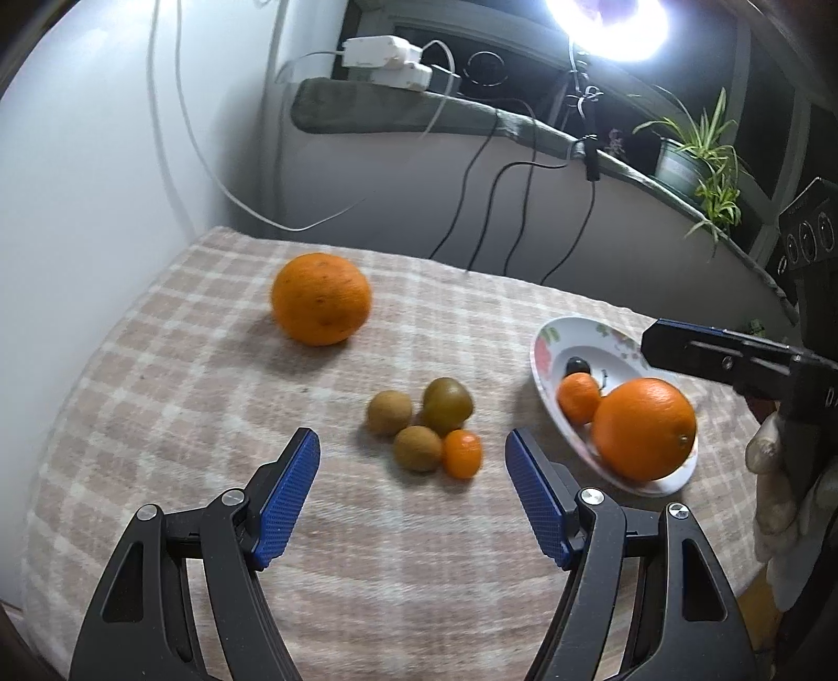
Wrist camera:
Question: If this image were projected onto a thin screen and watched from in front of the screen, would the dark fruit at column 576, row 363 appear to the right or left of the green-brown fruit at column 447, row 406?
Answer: right

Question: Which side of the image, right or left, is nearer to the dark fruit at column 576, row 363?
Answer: right

